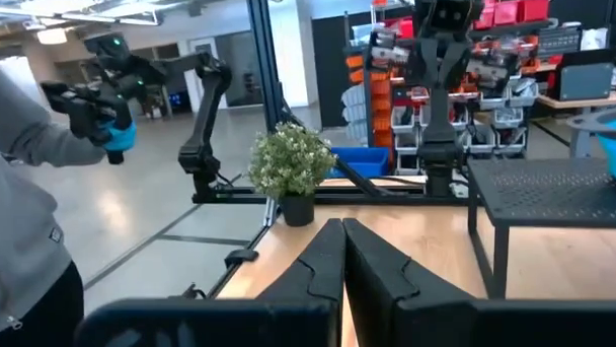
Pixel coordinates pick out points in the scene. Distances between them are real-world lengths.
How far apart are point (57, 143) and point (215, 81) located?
35.9cm

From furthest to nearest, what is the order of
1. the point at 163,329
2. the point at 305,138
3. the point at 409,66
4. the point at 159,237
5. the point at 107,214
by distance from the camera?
the point at 107,214 > the point at 159,237 > the point at 305,138 > the point at 409,66 > the point at 163,329

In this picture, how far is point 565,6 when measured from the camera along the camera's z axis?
372.6 centimetres

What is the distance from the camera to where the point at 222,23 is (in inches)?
177.72

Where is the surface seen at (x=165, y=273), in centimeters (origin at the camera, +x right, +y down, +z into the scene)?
(-89.0, 62.4, 203.1)

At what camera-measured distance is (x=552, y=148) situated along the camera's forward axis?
303.6 cm

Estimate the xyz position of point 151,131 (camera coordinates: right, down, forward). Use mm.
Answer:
(-2504, -671, 5219)

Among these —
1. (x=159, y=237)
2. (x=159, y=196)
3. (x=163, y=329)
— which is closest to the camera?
(x=163, y=329)

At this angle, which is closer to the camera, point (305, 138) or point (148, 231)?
point (305, 138)

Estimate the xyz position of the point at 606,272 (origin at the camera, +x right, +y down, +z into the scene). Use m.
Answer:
(0.427, 0.141, 0.463)

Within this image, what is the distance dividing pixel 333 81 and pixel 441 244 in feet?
12.939

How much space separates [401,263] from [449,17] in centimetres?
42.9

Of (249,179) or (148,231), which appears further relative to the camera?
(148,231)

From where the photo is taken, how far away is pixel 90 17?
445.4cm

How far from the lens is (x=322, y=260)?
74mm

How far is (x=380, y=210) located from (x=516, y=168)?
290 mm

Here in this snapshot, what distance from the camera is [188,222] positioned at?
268.5cm

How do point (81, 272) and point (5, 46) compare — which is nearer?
point (81, 272)

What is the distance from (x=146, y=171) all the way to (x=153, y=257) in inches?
91.54

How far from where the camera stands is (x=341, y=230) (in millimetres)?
93

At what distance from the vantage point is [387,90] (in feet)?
8.470

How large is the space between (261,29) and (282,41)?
4.350 meters

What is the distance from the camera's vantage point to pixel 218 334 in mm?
35
